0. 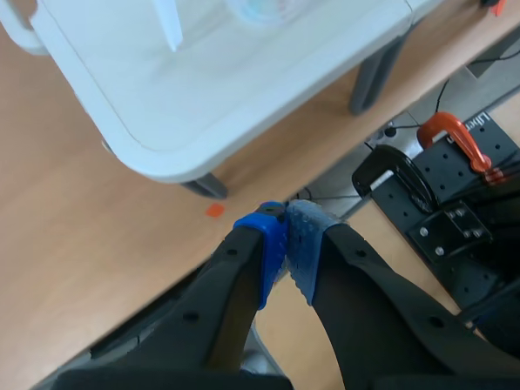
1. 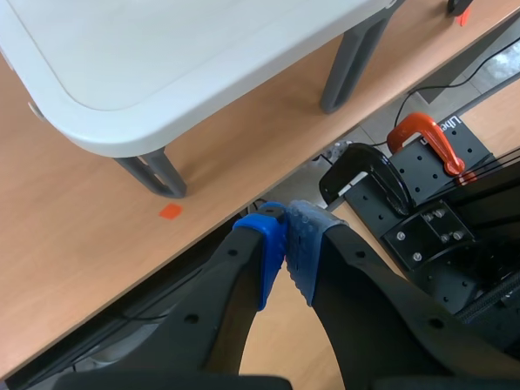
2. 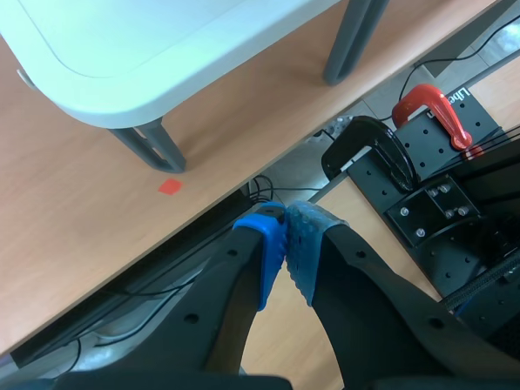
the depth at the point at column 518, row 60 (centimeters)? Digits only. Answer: 45.6
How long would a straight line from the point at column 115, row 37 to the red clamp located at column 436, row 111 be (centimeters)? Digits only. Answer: 37.4
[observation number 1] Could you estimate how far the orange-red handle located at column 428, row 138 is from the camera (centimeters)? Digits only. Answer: 44.1
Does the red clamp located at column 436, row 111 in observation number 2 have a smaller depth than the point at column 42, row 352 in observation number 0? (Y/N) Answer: Y
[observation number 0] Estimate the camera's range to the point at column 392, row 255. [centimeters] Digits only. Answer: 46.0
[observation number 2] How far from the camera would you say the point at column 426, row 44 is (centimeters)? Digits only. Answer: 47.2
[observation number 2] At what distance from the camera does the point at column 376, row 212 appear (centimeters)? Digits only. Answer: 42.2
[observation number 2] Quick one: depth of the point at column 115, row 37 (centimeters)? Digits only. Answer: 21.9
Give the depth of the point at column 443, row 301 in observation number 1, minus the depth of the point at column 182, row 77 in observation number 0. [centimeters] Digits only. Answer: 10.1
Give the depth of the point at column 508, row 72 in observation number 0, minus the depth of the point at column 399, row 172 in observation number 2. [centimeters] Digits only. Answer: 79.8
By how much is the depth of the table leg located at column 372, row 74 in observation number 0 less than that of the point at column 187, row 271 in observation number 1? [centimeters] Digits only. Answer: 15.2
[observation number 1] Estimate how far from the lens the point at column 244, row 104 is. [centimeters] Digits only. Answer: 47.5
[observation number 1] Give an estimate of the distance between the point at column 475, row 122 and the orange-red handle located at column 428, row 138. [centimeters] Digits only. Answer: 7.9
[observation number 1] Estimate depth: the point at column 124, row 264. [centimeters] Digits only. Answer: 42.7
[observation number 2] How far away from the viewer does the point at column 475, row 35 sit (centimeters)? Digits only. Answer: 105.3
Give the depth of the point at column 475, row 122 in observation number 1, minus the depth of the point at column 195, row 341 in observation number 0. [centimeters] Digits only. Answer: 39.9
